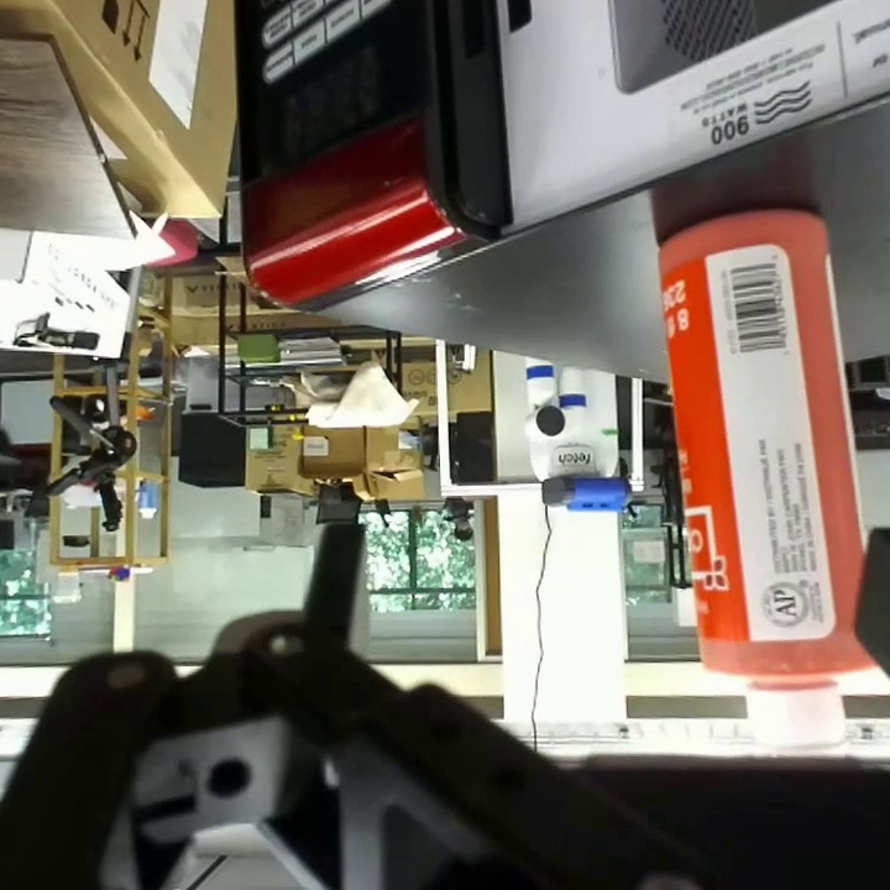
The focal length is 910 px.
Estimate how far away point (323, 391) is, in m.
3.282
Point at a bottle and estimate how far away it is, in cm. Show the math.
Location: (743, 267)
Edge pixels: (682, 491), (854, 472)
Size in pixels = √((854 - 682)² + (491 - 472)²) = 173 px
Real size ≈ 4.7 cm
Depth = focal length · real size / size in pixels = 910 · 4.7 / 173 = 24.7 cm
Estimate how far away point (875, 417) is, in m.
2.012
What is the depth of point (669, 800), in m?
0.090
